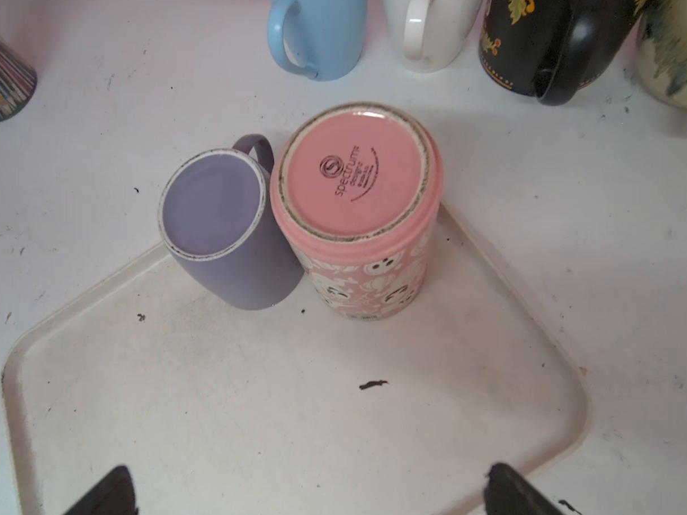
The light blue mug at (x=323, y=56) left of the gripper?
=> No.
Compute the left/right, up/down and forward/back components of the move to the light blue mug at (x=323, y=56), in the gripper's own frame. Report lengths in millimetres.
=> 22 millimetres to the right, then 95 millimetres up, then 307 millimetres forward.
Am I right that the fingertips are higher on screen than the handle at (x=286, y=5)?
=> No.
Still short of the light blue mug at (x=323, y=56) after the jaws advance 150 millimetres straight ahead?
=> Yes.
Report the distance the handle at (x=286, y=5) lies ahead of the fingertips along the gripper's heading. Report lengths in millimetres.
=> Roughly 259 millimetres.
